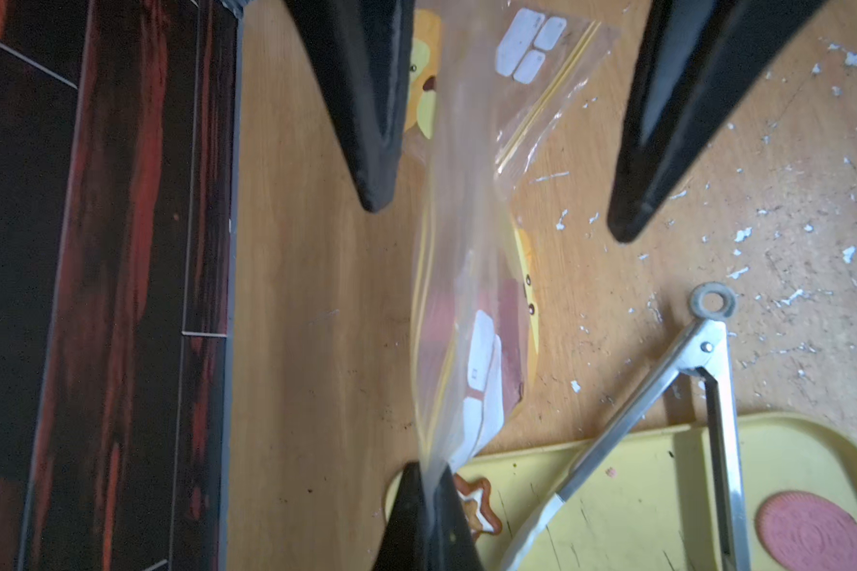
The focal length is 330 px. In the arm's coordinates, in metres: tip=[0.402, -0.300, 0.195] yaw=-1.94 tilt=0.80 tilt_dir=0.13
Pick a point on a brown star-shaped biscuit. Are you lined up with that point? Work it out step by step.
Brown star-shaped biscuit: at (482, 518)
Going straight down, the gripper lands at: (523, 409)
Offset right in the image ≈ -0.034 m
Offset up in the image ≈ -0.074 m
Image right, in the arm's axes = (cos(yaw), sin(yaw)) = (cos(-1.94), sin(-1.94)) = (-0.361, -0.933)
Image up, in the arm's axes = (-sin(yaw), cos(yaw)) = (0.933, -0.361)
Move = offset right × image right + offset up × image up = -0.034 × (-0.361, -0.933) + (-0.074) × (0.933, -0.361) = (-0.057, 0.058) m
Goal = tip + move = (0.402, -0.300) + (-0.057, 0.058) = (0.345, -0.242) m
Length of the move = √((-0.057)² + 0.058²) = 0.081 m
Lined up (within 0.02 m)? 0.081 ≥ 0.02, so no
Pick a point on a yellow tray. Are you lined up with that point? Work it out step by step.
Yellow tray: at (634, 526)
Going straight down, the gripper lands at: (523, 409)
Offset right in the image ≈ 0.066 m
Offset up in the image ≈ -0.067 m
Image right, in the arm's axes = (cos(yaw), sin(yaw)) = (cos(-1.94), sin(-1.94)) = (-0.361, -0.933)
Image up, in the arm's axes = (-sin(yaw), cos(yaw)) = (0.933, -0.361)
Move = offset right × image right + offset up × image up = 0.066 × (-0.361, -0.933) + (-0.067) × (0.933, -0.361) = (-0.086, -0.037) m
Goal = tip + move = (0.402, -0.300) + (-0.086, -0.037) = (0.316, -0.337) m
Length of the move = √((-0.086)² + (-0.037)²) = 0.094 m
Lined up (within 0.02 m)? 0.094 ≥ 0.02, so no
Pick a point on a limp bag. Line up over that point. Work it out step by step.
Limp bag: at (514, 57)
Going straight down, the gripper lands at: (523, 409)
Offset right in the image ≈ 0.014 m (as if seen from straight overhead; perspective puts the point's pixel left of the landing spot)
Offset up in the image ≈ 0.288 m
Image right, in the arm's axes = (cos(yaw), sin(yaw)) = (cos(-1.94), sin(-1.94)) = (-0.361, -0.933)
Image up, in the arm's axes = (-sin(yaw), cos(yaw)) = (0.933, -0.361)
Move = offset right × image right + offset up × image up = 0.014 × (-0.361, -0.933) + 0.288 × (0.933, -0.361) = (0.264, -0.117) m
Goal = tip + move = (0.402, -0.300) + (0.264, -0.117) = (0.666, -0.417) m
Length of the move = √(0.264² + (-0.117)²) = 0.289 m
Lined up before the move (within 0.02 m)? 0.289 ≥ 0.02, so no
